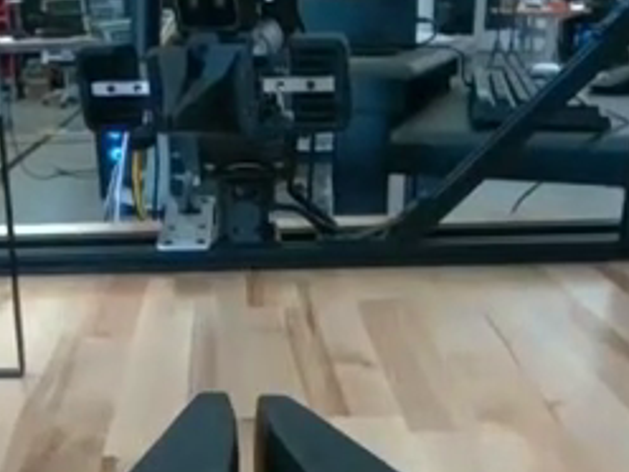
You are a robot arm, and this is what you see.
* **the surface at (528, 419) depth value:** 48.1 cm
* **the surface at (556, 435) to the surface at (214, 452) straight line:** 41.5 cm
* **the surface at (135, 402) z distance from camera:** 46.3 cm
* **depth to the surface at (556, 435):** 46.7 cm
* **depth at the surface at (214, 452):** 8.5 cm
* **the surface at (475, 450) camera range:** 44.6 cm
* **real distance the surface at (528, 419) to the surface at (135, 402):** 22.2 cm
